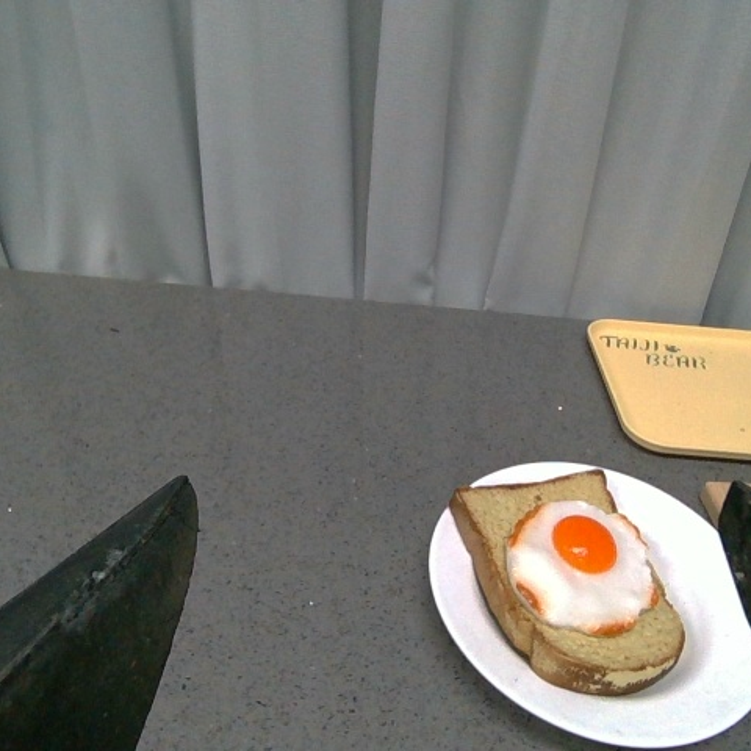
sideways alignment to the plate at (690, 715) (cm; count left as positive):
-14
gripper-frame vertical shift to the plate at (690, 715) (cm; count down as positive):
23
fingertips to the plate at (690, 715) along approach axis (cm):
11
